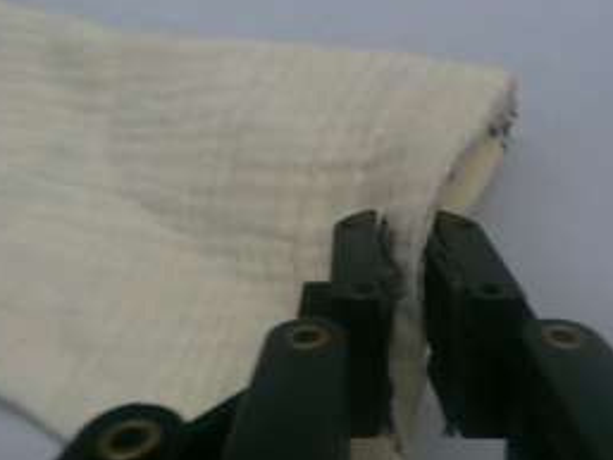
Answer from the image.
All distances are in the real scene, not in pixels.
- est. distance pixel (60, 177) to pixel (25, 182): 13mm
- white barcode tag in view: no
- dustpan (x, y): not in this picture
